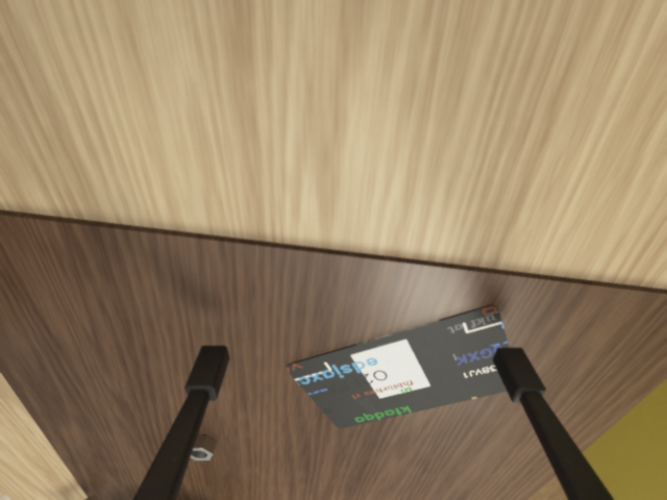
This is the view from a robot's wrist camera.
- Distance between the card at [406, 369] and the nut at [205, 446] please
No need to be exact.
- 0.11 m
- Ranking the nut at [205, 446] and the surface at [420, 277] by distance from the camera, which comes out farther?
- the nut at [205, 446]
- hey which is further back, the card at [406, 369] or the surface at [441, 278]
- the card at [406, 369]
